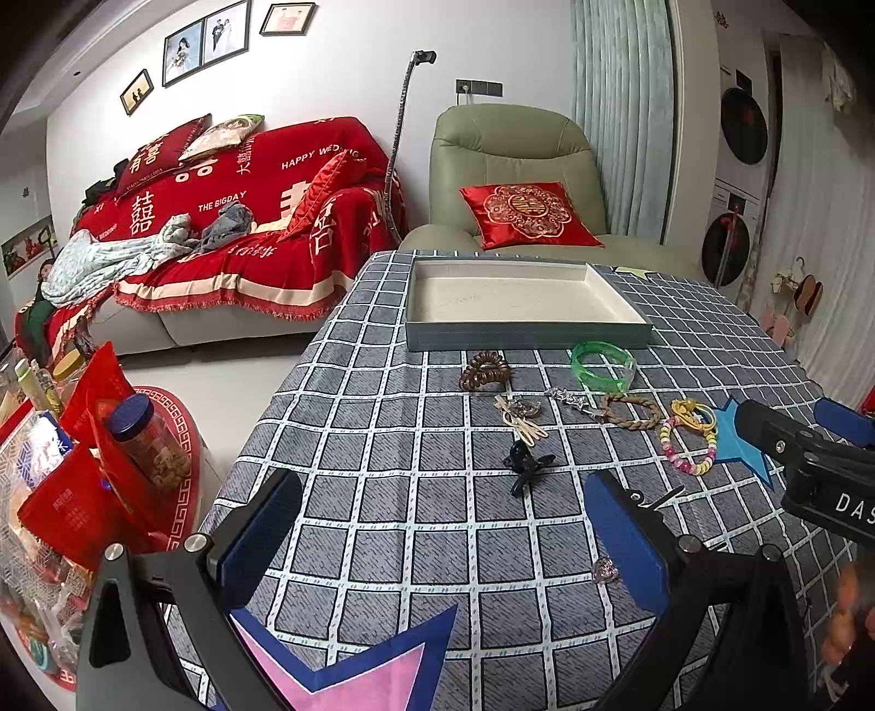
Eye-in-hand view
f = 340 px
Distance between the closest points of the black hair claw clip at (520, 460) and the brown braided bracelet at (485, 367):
7.0 centimeters
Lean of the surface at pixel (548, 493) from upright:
90 degrees
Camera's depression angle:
35 degrees
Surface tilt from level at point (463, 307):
1 degree
